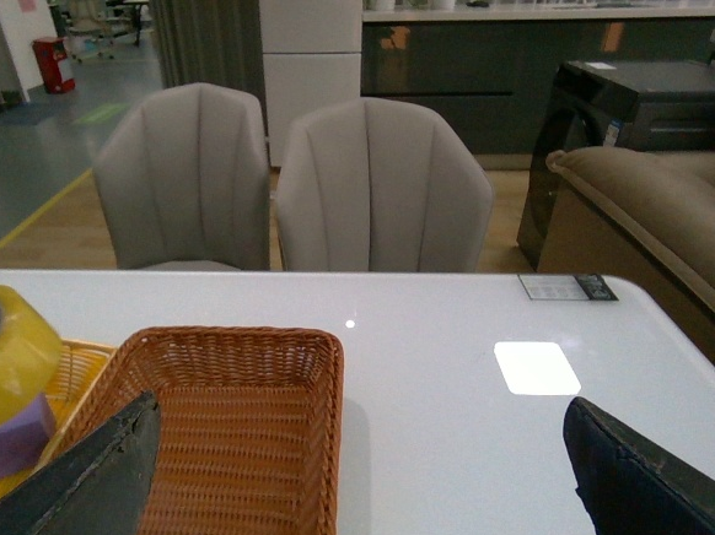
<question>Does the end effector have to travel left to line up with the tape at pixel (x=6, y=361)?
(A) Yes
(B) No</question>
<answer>A</answer>
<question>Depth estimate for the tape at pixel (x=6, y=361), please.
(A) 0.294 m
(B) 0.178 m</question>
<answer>A</answer>
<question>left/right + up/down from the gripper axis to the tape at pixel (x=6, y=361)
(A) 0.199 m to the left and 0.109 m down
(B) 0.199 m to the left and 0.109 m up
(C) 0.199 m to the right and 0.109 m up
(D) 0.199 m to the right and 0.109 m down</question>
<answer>A</answer>
